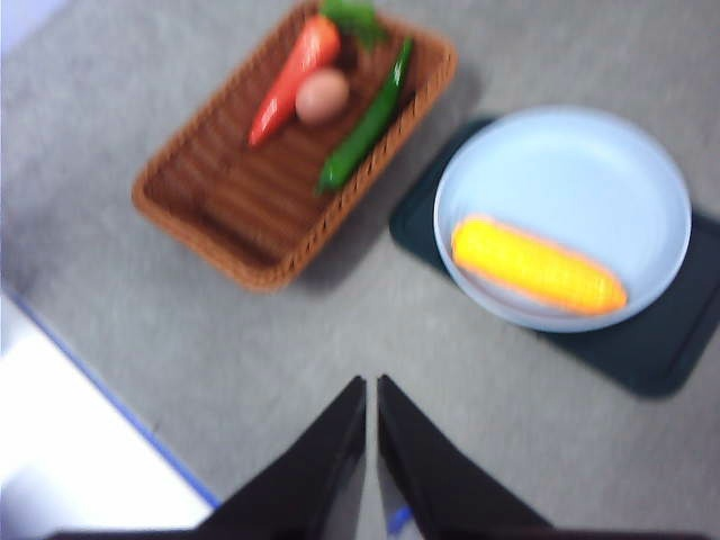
> How far does the corn seen at (537, 267) lie from the point of view of this shot? Give it in centimeters. Tell me briefly.
Depth: 38.9 cm.
> So how far is the plate seen at (574, 169) from the corn seen at (537, 267)? Give it in centimeters. Tell me briefly.
My estimate is 12.7 cm.
> Of pixel (537, 105) and pixel (601, 442), which sits deeper in the scene? Tell me briefly.
Pixel (537, 105) lies farther out.
